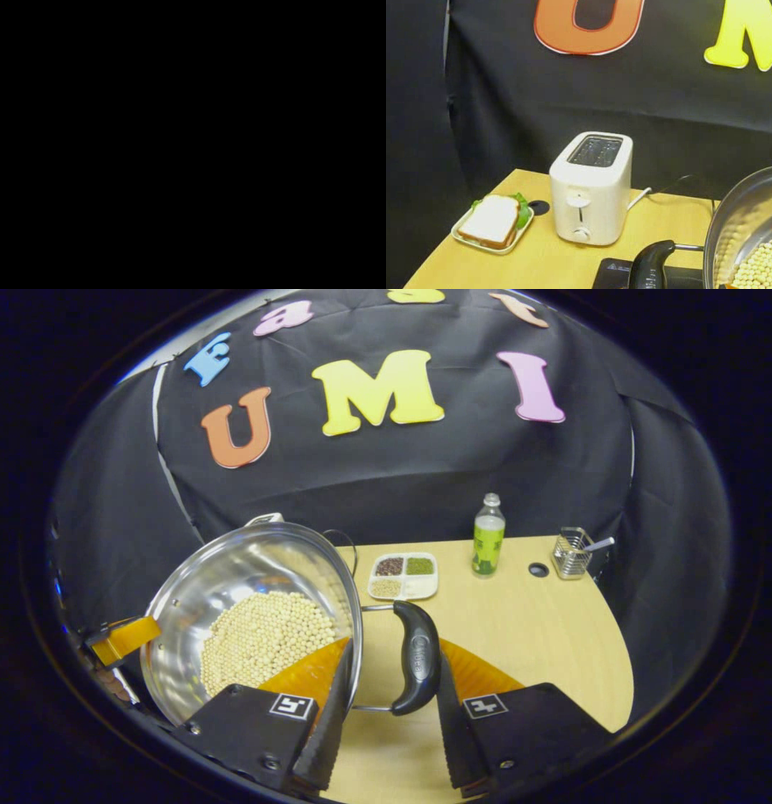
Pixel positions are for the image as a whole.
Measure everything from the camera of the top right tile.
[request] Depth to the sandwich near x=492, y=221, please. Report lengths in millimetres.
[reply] 484
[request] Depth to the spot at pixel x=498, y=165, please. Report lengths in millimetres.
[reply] 833
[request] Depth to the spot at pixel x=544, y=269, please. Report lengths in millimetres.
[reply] 418
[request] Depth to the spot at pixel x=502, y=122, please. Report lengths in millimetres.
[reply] 778
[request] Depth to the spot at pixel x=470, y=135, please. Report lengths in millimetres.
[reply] 815
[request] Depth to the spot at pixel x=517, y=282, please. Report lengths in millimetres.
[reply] 388
